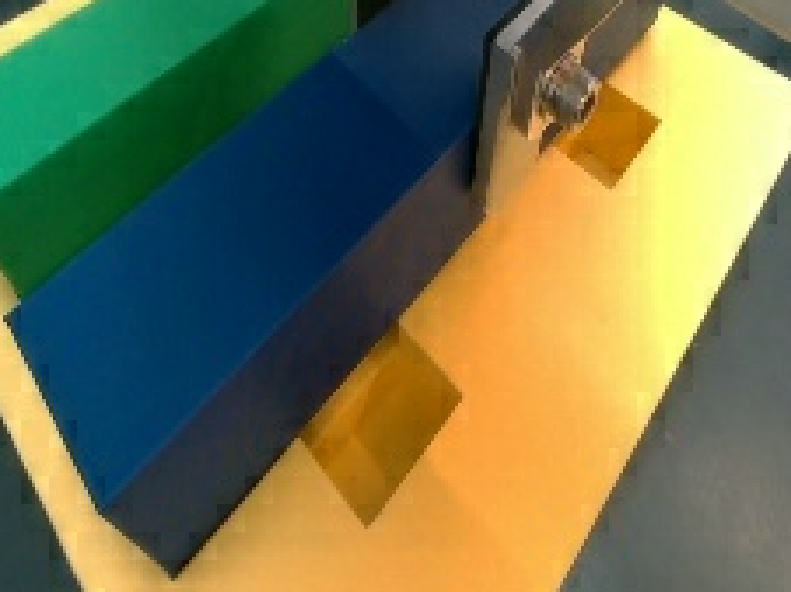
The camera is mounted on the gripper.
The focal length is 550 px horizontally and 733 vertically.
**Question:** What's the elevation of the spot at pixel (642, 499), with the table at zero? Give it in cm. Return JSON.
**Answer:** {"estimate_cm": 0.0}

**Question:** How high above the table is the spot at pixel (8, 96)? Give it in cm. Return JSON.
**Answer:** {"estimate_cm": 8.0}

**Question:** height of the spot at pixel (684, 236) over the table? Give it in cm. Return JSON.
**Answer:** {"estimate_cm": 5.3}

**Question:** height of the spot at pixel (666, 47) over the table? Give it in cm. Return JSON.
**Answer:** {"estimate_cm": 5.4}

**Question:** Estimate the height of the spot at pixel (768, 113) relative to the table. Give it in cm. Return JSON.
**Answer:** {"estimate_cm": 5.3}

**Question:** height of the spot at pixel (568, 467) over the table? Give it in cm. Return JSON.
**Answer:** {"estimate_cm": 5.3}

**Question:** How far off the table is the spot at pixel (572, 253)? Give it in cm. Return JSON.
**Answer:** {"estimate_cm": 5.3}

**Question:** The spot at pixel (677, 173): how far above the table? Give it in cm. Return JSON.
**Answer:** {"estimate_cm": 5.3}

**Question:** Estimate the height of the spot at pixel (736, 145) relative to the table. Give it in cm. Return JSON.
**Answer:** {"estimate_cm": 5.3}

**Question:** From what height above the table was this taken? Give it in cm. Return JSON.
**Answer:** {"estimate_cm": 17.5}

